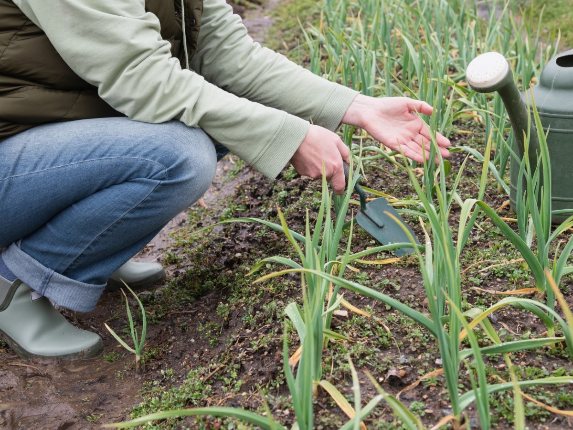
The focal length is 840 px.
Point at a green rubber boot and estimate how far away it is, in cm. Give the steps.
Pixel: (135, 275)
Edges: (108, 281), (164, 269)
Size in the image = sqrt((164 - 108)**2 + (281 - 269)**2) = 57 px
Physical size ~ 12.5 cm
Depth = focal length * physical size / size in the image = 840 * 12.5 / 57 = 184.2 cm
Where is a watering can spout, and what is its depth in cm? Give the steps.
Pixel: (508, 91)
Edges: (481, 55), (535, 164)
Size in the image = sqrt((535 - 481)**2 + (164 - 55)**2) = 122 px
Physical size ~ 20.0 cm
Depth = focal length * physical size / size in the image = 840 * 20.0 / 122 = 137.7 cm
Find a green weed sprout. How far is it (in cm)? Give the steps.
Pixel: (132, 328)
Edges: (126, 284), (137, 367)
Size in the image = sqrt((137 - 126)**2 + (367 - 284)**2) = 84 px
Physical size ~ 15.2 cm
Depth = focal length * physical size / size in the image = 840 * 15.2 / 84 = 152.0 cm
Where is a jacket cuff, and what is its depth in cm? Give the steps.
Pixel: (281, 146)
Edges: (261, 173), (302, 119)
Size in the image = sqrt((302 - 261)**2 + (173 - 119)**2) = 68 px
Physical size ~ 11.8 cm
Depth = focal length * physical size / size in the image = 840 * 11.8 / 68 = 145.8 cm
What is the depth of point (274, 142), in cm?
148.0
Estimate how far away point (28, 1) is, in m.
1.365
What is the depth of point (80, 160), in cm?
146.3
